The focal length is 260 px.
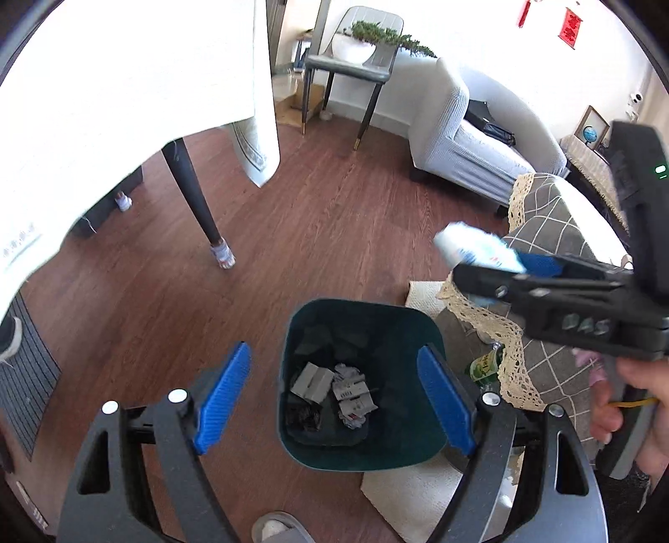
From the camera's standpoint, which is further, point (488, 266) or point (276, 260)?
point (276, 260)

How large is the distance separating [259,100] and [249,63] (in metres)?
0.072

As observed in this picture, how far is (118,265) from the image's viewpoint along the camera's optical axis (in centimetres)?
57.9

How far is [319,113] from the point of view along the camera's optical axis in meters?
1.397

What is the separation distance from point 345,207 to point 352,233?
0.129m

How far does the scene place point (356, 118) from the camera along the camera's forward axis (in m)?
1.464

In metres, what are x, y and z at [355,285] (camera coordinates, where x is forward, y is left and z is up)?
(0.716, -0.064, -0.025)

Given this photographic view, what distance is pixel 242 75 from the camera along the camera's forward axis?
24.4 centimetres

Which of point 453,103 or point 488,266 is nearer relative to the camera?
point 488,266

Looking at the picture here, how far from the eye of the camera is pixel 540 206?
255 mm

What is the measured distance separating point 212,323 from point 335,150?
3.221ft

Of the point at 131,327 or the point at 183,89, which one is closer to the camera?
the point at 183,89

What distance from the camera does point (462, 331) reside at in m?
0.541

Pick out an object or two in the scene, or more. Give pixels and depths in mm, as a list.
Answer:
- grey carton (315, 384): 485 mm
- bin (414, 418): 361 mm
- brown wood floor (335, 217): 857 mm

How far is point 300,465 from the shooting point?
429mm

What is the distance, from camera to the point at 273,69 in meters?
1.929

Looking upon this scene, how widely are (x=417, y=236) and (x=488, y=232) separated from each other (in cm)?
45.5

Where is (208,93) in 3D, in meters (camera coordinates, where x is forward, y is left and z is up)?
(0.227, 0.151, 0.223)
